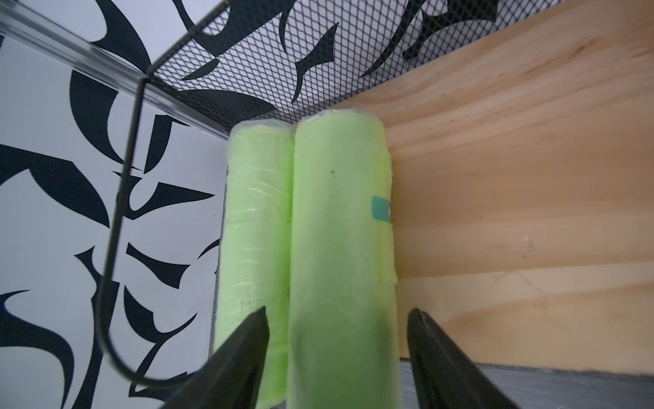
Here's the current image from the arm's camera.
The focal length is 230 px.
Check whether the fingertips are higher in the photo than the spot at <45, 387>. yes
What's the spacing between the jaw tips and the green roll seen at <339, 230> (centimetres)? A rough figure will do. 4 centimetres
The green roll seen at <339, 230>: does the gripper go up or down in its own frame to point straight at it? up
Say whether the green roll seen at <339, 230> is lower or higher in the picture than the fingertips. higher
